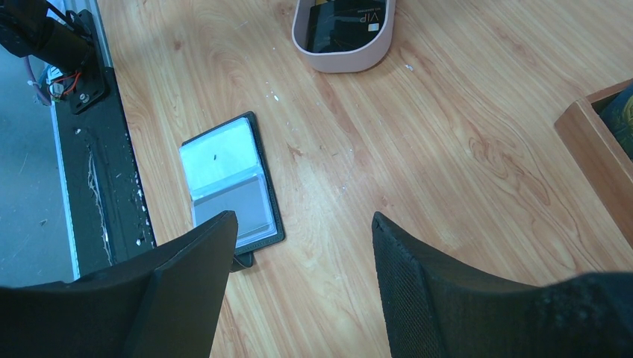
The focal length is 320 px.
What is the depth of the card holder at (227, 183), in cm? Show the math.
Actual size ≈ 16.2 cm
Edges: (213, 127), (248, 265)
Size in the image = √((248 − 213)² + (265 − 127)²) = 142 px
Depth = focal length × actual size ÷ size in the image = 320 × 16.2 ÷ 142 = 36.5 cm
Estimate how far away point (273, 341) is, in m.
0.309
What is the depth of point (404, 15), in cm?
35.1
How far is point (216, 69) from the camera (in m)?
0.423
